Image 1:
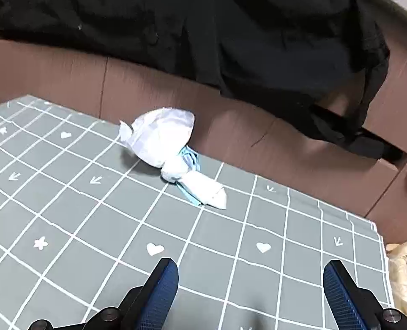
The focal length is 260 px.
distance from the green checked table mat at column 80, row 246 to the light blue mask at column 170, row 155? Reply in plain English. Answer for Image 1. Straight-line distance, the green checked table mat at column 80, row 246 to the light blue mask at column 170, row 155: 137 mm.
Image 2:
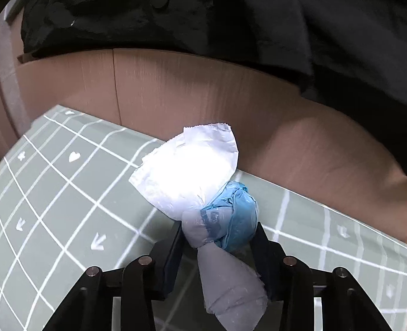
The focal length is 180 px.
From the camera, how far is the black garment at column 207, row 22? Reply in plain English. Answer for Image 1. The estimated depth of the black garment at column 207, row 22 from the camera is 246 mm.
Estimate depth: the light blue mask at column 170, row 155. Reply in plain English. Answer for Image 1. From where the picture was taken, the light blue mask at column 170, row 155 is about 288 mm away.
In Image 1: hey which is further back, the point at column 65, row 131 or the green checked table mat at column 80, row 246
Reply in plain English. For the point at column 65, row 131 versus the green checked table mat at column 80, row 246, the deeper object is the point at column 65, row 131.
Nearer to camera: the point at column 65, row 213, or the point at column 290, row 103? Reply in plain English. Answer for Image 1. In the depth comparison of the point at column 65, row 213 and the point at column 290, row 103, the closer one is the point at column 65, row 213.
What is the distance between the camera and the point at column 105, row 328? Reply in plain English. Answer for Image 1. The distance between the camera and the point at column 105, row 328 comes out to 66 mm.
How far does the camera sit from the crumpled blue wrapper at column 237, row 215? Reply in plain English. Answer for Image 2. In camera coordinates, the crumpled blue wrapper at column 237, row 215 has a depth of 103 mm.
